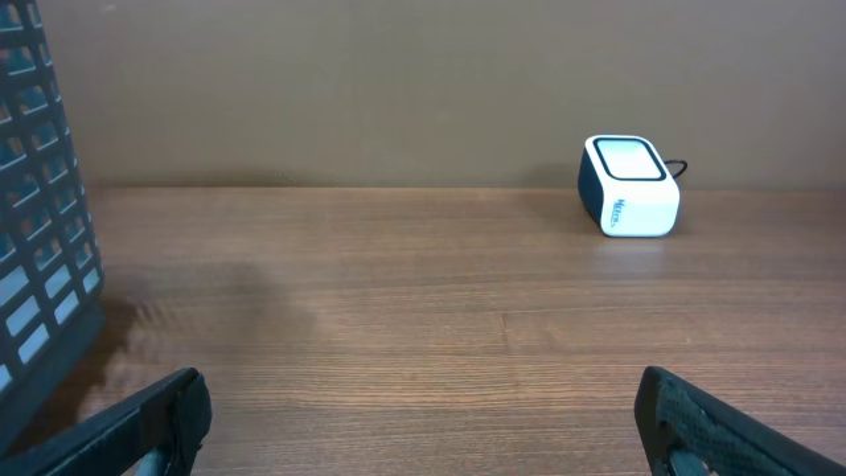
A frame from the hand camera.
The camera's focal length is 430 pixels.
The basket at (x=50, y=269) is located 32 cm from the end effector's fingertips.
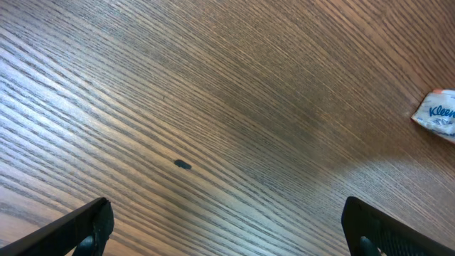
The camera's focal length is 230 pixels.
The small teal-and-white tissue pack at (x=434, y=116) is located 17 cm from the end effector's fingertips.
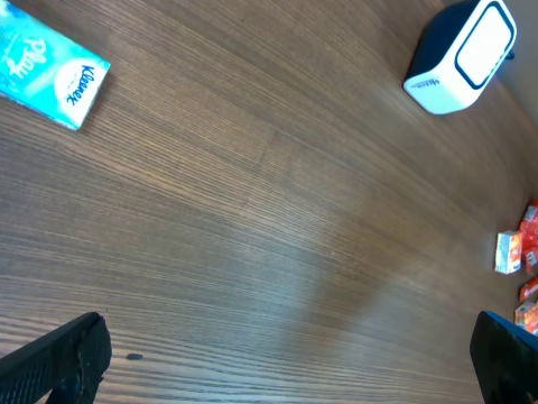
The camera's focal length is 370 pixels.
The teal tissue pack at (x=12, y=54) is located 24 cm from the end effector's fingertips.
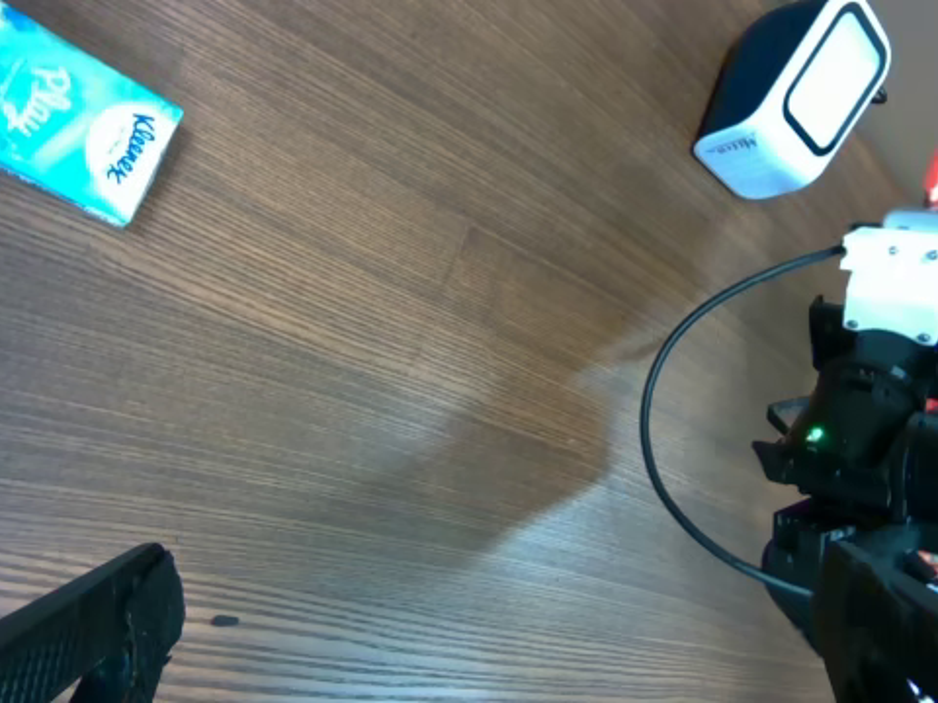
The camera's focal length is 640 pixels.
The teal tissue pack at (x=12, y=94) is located 24 cm from the end effector's fingertips.
